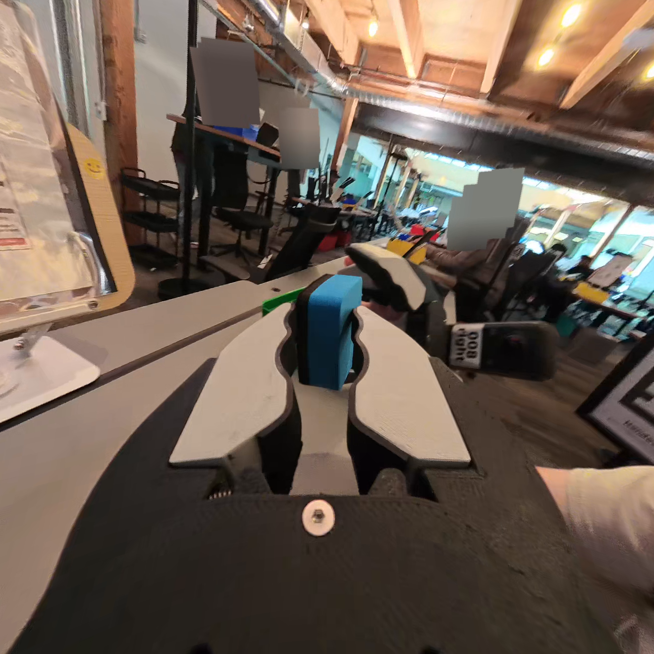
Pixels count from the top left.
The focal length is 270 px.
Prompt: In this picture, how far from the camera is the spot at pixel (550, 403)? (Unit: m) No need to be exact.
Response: 2.3 m

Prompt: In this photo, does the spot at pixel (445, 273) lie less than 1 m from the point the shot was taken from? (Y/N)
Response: N

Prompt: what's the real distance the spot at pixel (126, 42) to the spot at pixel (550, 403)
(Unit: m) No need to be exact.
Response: 4.4 m

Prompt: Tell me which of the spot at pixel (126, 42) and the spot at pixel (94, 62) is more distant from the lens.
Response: The spot at pixel (94, 62)

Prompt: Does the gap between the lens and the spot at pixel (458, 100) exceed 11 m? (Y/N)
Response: N

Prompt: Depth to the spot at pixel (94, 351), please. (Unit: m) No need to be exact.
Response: 0.5 m

